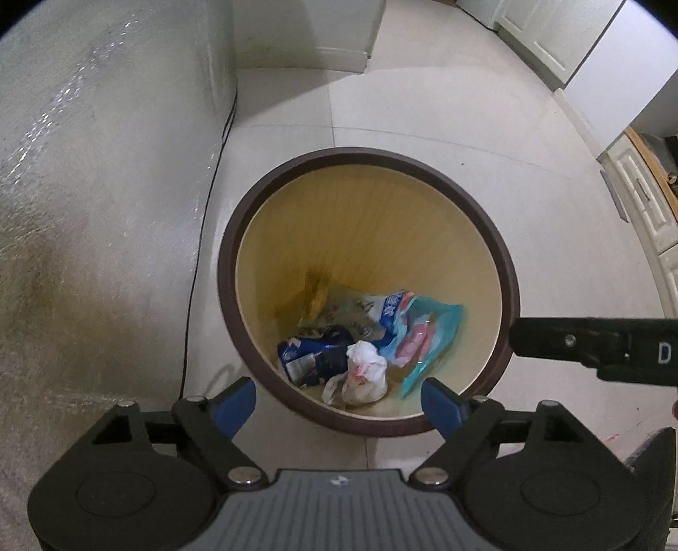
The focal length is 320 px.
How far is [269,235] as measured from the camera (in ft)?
0.914

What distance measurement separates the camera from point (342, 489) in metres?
0.057

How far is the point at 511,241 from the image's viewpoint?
606mm

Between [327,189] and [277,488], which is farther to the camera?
[327,189]

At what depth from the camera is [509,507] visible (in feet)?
0.151

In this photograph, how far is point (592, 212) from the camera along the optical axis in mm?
744

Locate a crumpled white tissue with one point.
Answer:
(365, 373)

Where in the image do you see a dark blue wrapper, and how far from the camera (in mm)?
[316, 356], 379 mm

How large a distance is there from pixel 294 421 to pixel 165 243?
0.955ft

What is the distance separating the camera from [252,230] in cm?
23.8

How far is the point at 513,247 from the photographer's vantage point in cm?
60.1

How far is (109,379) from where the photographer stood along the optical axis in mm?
216

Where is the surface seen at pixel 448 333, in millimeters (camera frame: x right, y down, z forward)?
(108, 23, 303)

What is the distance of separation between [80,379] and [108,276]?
0.301 ft

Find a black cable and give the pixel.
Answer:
[199,254]

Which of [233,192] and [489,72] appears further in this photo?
[489,72]

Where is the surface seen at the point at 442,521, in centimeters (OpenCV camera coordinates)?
(1.9, 3.8, 4.6)

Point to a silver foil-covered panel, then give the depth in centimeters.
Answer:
[85, 212], 17.3 centimeters

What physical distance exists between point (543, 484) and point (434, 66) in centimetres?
124.3

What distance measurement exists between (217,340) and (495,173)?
2.391 feet
